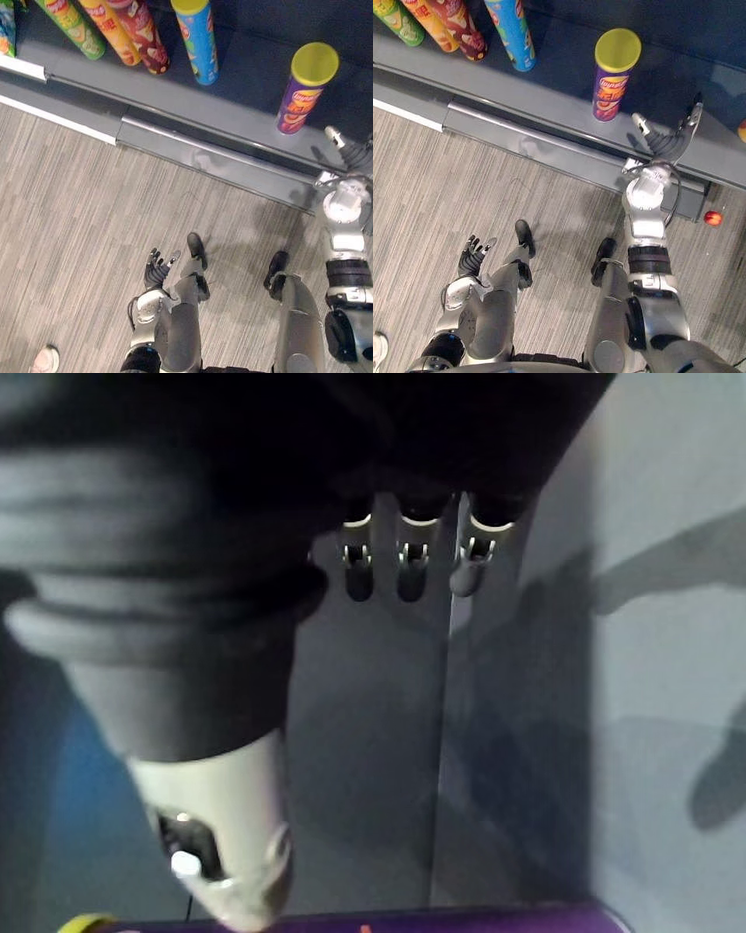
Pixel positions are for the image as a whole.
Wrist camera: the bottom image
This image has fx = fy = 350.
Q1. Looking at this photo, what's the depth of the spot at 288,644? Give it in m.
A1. 0.059 m.

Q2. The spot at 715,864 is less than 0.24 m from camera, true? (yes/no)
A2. Yes.

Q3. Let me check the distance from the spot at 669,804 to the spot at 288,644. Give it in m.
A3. 0.174 m.

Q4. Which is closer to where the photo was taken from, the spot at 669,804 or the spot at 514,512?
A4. The spot at 514,512.

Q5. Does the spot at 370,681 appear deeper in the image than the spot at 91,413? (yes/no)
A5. Yes.

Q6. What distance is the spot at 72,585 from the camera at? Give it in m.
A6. 0.045 m.

